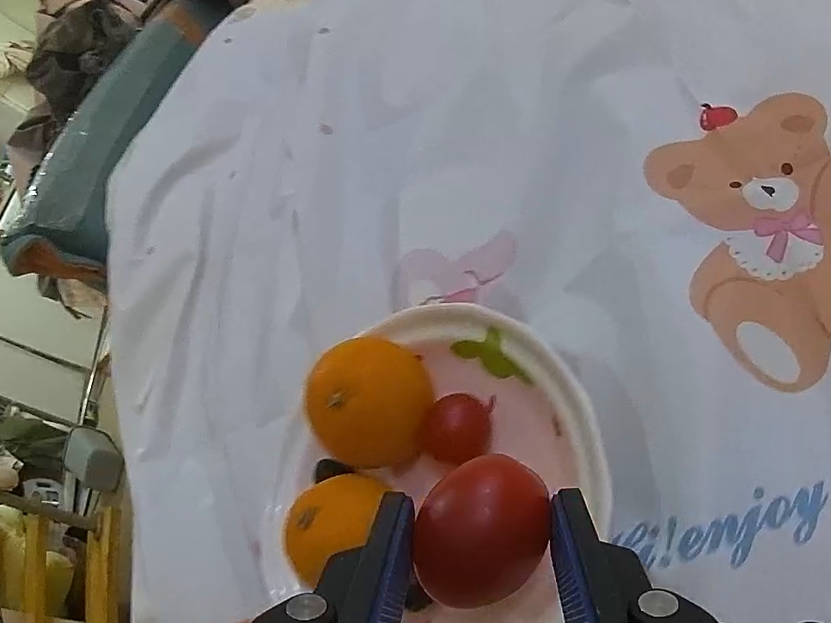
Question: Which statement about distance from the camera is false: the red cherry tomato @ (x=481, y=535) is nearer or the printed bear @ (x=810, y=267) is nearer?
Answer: The printed bear is nearer.

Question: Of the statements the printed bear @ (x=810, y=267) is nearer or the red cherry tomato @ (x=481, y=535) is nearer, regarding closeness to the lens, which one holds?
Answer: The red cherry tomato is nearer.

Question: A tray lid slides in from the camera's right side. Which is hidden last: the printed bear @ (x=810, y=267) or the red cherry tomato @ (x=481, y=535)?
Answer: The red cherry tomato.

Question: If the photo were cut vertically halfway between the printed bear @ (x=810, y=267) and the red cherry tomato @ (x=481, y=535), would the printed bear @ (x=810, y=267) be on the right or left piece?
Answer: Right.

